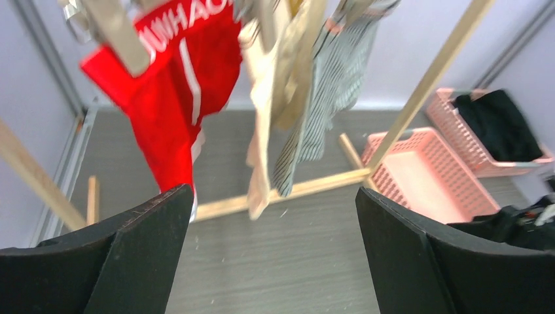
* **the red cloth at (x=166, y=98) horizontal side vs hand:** left
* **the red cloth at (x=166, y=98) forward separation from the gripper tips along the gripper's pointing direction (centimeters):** 10.0
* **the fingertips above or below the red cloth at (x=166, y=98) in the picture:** below
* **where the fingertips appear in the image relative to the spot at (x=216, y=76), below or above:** below
